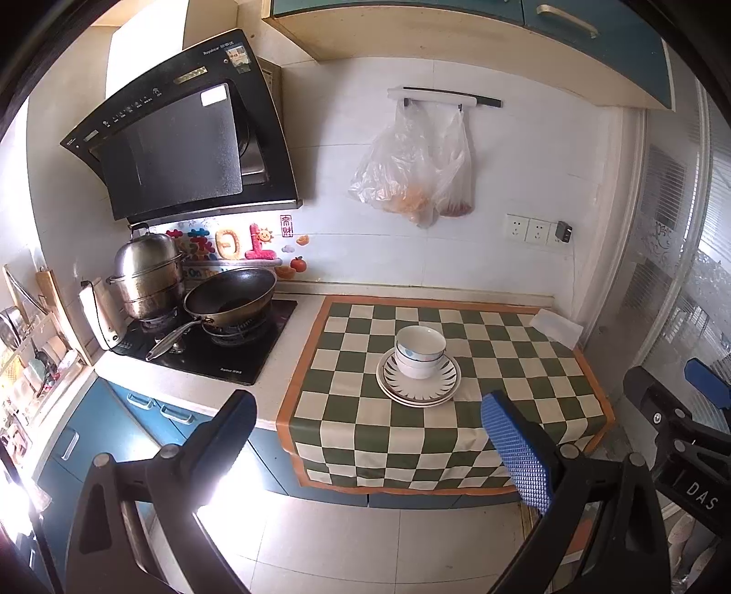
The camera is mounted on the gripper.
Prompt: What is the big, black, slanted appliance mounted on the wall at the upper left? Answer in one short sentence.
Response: It is a range hood.

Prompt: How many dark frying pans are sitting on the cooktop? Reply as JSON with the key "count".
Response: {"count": 1}

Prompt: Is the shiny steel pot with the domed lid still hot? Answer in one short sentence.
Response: I can't tell from a photo whether the pot is hot.

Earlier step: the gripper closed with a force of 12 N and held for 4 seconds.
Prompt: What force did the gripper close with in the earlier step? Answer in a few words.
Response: 12 N

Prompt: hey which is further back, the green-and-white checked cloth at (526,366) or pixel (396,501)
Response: Pixel (396,501).

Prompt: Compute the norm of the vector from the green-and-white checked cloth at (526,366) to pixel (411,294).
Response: 0.474 m.

